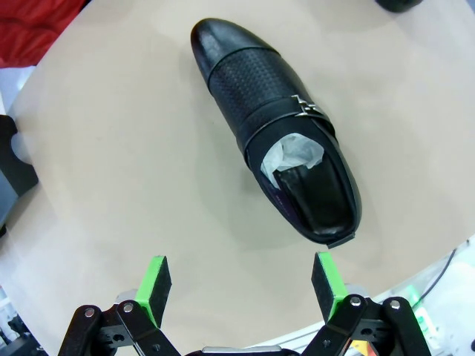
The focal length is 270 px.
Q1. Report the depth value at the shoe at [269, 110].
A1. roughly 21.3cm

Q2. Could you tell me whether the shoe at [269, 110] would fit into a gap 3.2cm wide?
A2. no

